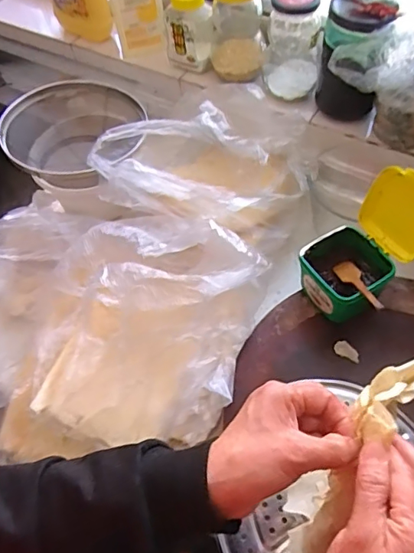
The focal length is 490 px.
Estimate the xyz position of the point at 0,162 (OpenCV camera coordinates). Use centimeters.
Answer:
(-47.5, -26.2, 111.0)

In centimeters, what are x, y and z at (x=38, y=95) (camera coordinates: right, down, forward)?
(-27.1, -29.1, 76.4)

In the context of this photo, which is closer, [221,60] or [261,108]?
[261,108]

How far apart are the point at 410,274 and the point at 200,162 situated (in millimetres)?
405

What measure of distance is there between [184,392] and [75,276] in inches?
7.34

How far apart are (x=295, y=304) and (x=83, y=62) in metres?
0.68

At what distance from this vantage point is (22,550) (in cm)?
32.5

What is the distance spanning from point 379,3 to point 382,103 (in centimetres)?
13.3

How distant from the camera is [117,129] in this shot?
24.48 inches

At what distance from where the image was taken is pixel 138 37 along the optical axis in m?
0.87

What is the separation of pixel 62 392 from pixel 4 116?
1.377 feet

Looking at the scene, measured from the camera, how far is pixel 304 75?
76.8 centimetres

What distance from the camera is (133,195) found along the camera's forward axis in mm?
632

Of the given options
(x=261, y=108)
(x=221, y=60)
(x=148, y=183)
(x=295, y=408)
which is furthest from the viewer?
(x=221, y=60)

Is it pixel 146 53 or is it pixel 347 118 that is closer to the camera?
pixel 347 118

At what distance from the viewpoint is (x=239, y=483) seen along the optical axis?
1.061 ft

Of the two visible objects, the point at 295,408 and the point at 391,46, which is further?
the point at 391,46

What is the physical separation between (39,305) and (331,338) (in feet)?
1.34

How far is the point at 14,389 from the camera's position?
60.4 centimetres

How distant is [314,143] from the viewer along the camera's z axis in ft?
2.55

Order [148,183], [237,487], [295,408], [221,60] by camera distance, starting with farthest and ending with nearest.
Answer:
[221,60] → [148,183] → [295,408] → [237,487]

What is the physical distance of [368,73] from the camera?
2.071 ft

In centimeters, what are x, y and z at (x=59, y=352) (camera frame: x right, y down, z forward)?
(-18.7, 9.5, 63.3)
